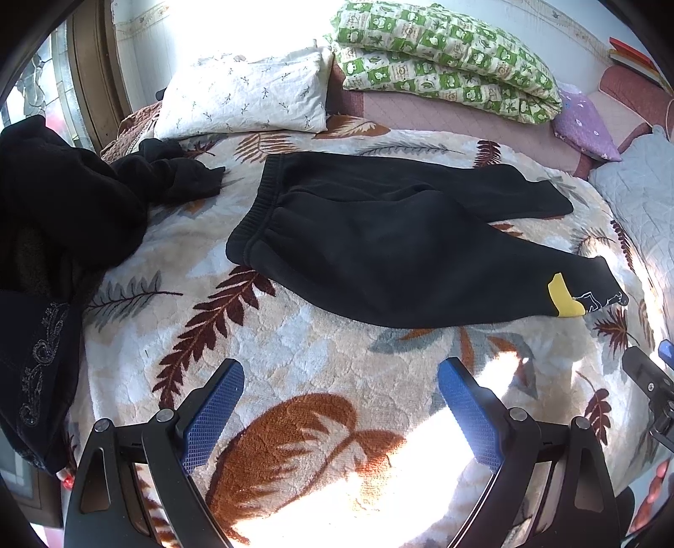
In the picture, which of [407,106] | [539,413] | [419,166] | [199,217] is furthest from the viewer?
[407,106]

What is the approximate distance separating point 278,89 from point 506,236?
0.49m

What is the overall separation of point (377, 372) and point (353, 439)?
2.22 inches

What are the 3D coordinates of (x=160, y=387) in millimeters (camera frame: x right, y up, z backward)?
(-152, -84, -171)

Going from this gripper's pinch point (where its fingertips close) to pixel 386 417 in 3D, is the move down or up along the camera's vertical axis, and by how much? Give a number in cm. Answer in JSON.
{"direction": "down", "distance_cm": 6.1}

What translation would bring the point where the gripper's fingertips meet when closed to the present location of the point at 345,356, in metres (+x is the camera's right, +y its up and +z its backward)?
(0.004, -0.020, -0.073)

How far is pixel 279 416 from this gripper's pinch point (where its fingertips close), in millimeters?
85

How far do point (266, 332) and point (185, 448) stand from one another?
15.8 centimetres

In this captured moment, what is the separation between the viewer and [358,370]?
19.7cm

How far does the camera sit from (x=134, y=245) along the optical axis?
0.871ft

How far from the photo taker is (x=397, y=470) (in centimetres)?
14.8

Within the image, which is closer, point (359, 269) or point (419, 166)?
point (359, 269)

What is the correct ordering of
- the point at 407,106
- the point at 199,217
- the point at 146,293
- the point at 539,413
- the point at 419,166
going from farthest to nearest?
the point at 407,106
the point at 419,166
the point at 199,217
the point at 146,293
the point at 539,413

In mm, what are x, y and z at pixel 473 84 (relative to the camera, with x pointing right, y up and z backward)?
(280, 425, -366)

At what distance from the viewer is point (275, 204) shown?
29.7 cm

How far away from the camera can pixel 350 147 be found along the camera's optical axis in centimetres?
43.1

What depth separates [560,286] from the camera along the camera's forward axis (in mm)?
240

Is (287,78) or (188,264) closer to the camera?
(188,264)

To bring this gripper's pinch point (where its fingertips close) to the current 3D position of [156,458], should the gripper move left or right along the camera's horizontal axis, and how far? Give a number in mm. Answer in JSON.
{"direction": "left", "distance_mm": 49}

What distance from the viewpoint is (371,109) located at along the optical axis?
0.51 metres

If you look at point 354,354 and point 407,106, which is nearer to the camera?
point 354,354

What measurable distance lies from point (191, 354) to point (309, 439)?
0.402 ft

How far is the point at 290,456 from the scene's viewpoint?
0.15 metres

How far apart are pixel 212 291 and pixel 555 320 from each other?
0.37 metres

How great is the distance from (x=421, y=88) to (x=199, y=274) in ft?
1.77

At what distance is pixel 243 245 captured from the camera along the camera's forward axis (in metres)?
0.23

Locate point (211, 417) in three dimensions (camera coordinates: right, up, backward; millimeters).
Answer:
(-46, -46, -76)
